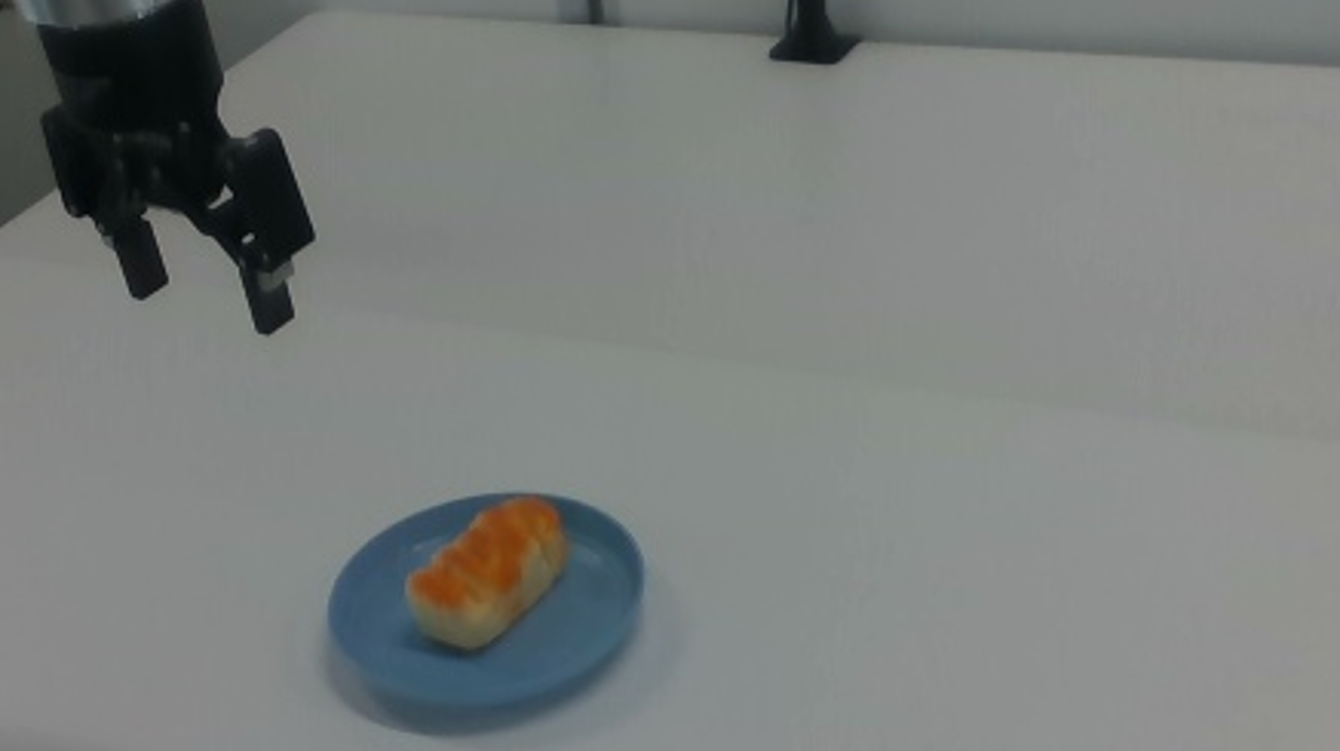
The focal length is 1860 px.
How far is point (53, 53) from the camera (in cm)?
83.5
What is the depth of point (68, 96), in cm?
84.6
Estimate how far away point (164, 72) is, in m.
0.833
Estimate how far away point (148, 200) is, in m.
0.899
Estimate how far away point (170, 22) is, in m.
0.827
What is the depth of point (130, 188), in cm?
90.3
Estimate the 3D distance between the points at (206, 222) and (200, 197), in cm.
1.5
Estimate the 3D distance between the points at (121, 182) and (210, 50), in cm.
8.2
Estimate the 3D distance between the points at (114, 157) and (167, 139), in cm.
3.4
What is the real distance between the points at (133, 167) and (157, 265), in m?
0.084
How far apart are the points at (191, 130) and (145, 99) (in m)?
0.027
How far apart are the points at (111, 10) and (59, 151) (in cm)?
13.4
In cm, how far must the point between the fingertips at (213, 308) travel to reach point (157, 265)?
4.6
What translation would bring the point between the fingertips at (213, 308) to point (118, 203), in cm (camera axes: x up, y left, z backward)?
4.9, 4.1, 3.0
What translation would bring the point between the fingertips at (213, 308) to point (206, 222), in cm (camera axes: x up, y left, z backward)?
3.6, -0.9, 6.8
